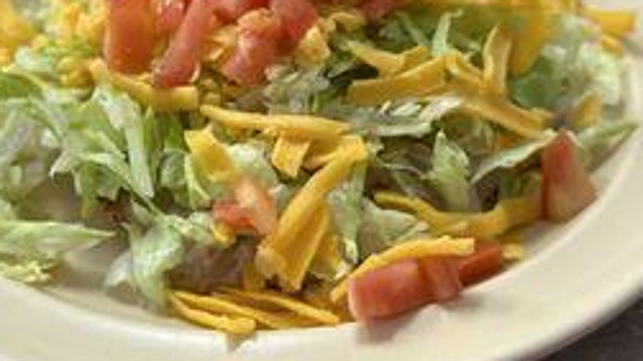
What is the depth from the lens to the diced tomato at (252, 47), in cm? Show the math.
Opposite edges: (270, 9), (241, 86)
Actual span across the view ≈ 2.3 cm
Span in the image = √((270 - 241)² + (86 - 9)²) = 82 px
Focal length ≈ 990 px
Distance from the camera = focal length × actual span / span in the image = 990 × 2.3 / 82 = 27.8 cm
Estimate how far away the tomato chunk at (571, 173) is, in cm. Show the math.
Opposite edges: (563, 134), (566, 221)
Actual span across the view ≈ 2.4 cm
Span in the image = √((566 - 563)² + (221 - 134)²) = 87 px
Distance from the camera = focal length × actual span / span in the image = 990 × 2.4 / 87 = 27.3 cm
